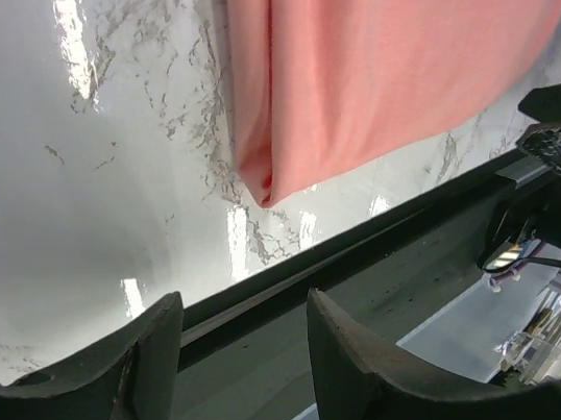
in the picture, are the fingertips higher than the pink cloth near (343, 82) no
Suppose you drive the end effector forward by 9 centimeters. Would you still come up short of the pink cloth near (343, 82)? no
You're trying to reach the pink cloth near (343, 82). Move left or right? right
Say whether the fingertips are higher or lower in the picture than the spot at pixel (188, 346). higher
